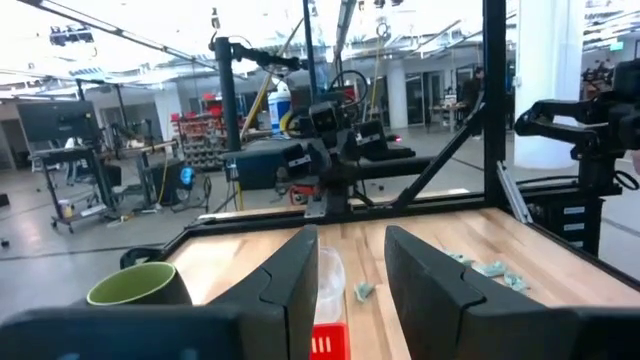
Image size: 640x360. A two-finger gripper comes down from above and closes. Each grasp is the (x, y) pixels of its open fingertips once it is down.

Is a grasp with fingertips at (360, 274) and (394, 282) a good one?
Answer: No

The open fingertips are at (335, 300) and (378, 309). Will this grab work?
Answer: No

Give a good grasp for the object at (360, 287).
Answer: [[347, 290], [377, 298]]

